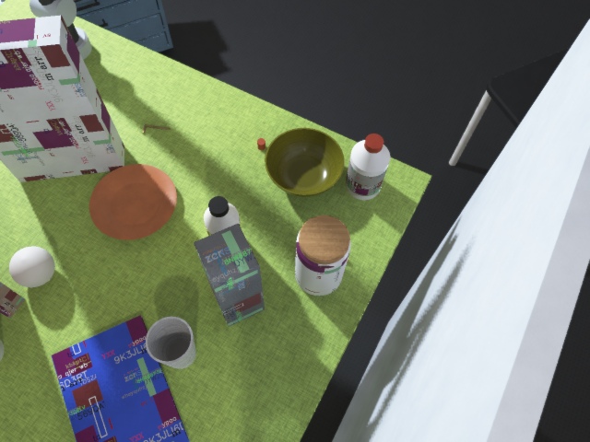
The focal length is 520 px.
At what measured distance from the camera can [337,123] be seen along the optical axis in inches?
84.74

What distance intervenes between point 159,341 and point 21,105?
0.41 m

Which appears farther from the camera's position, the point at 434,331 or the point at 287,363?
the point at 287,363

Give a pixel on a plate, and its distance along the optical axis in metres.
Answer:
(133, 202), 0.938 metres

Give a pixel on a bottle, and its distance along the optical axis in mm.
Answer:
[367, 168], 864 mm

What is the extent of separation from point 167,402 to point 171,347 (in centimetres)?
8.5

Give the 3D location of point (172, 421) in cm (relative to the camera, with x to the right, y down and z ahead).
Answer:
(-18.0, 29.5, 76.8)

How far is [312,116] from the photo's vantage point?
2.17 metres

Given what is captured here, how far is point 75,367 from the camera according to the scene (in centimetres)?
80.0

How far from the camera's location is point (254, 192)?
0.95 m

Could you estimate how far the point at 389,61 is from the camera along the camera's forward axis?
230.9 cm

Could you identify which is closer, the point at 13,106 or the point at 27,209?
the point at 13,106

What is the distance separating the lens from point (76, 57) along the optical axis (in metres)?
0.76

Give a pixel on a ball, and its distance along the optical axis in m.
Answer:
[31,266], 0.818 m

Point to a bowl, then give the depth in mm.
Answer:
[304,161], 982 mm

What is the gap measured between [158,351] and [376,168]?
449 millimetres

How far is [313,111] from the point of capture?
2.18 m

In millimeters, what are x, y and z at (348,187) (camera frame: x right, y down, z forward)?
(96, -61, 949)

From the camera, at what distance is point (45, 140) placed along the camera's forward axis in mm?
861

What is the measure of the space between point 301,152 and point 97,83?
0.45m

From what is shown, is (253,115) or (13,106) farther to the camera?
(253,115)
